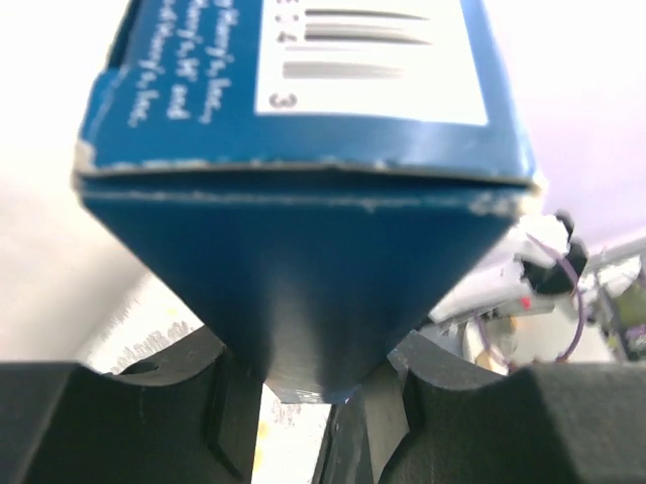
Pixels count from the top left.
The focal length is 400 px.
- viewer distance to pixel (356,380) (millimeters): 114
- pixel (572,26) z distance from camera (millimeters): 638
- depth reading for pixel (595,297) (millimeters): 1038
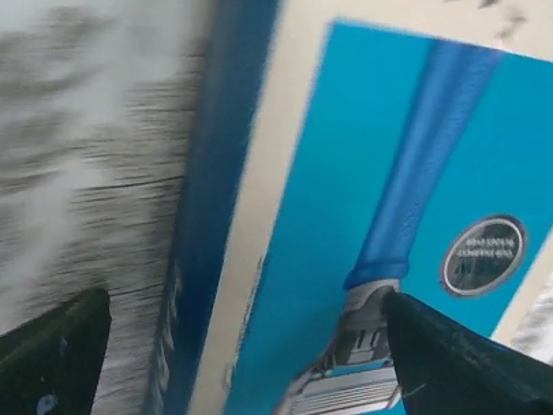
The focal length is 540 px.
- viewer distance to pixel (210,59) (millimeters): 126
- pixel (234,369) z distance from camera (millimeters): 134
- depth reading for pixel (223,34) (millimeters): 119
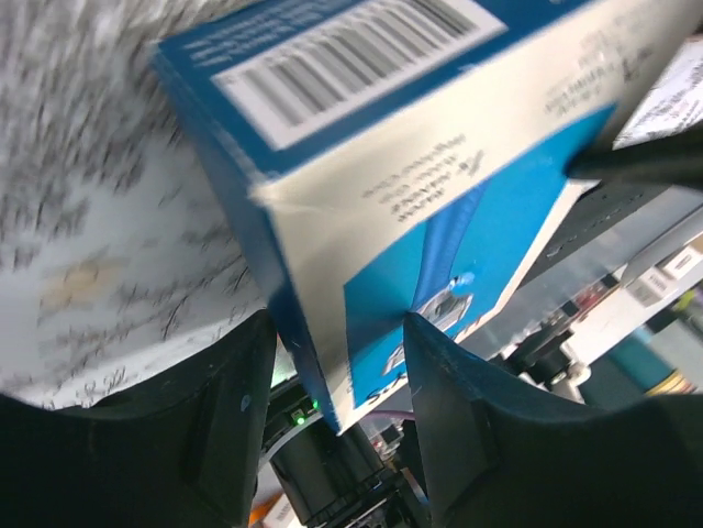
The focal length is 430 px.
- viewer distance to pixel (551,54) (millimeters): 76
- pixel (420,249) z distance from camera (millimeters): 105
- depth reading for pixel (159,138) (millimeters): 84
